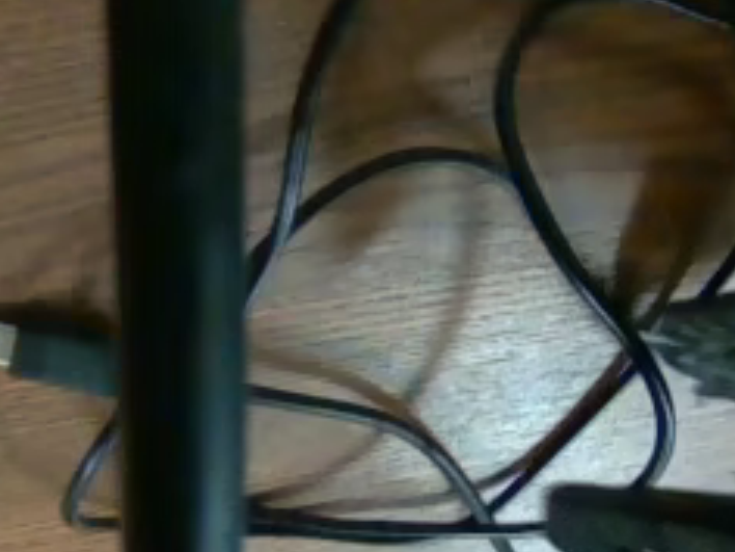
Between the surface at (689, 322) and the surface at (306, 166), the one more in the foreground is the surface at (306, 166).
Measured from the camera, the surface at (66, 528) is 8.7 in away.
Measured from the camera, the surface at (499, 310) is 9.1 in away.
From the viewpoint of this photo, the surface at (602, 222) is 9.0 in away.
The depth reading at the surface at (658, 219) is 9.2 in.
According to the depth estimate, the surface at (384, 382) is 9.1 in from the camera.
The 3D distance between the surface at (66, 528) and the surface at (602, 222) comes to 5.4 in.
